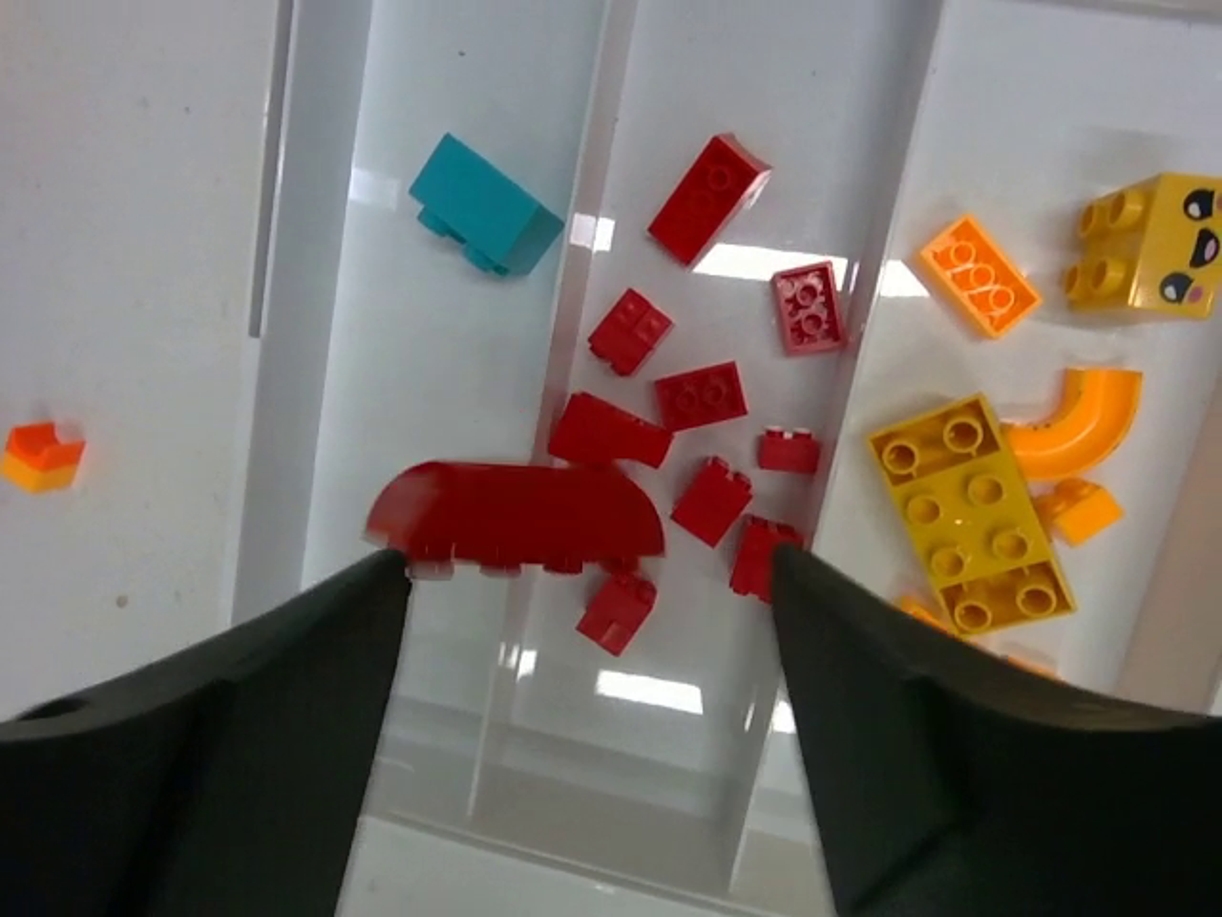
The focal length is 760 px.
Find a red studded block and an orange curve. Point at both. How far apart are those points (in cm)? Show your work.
Red studded block: at (722, 182), depth ≈ 20.2 cm
Orange curve: at (1083, 430), depth ≈ 20.5 cm
Difference across the image ≈ 12.0 cm
Depth difference = 20.5 − 20.2 = 0.3 cm
Total distance = √(difference across the image² + depth difference²) = √(12.0² + 0.3²) = 12.0 cm
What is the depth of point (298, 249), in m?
0.215
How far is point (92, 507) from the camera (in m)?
0.276
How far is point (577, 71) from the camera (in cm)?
21.7
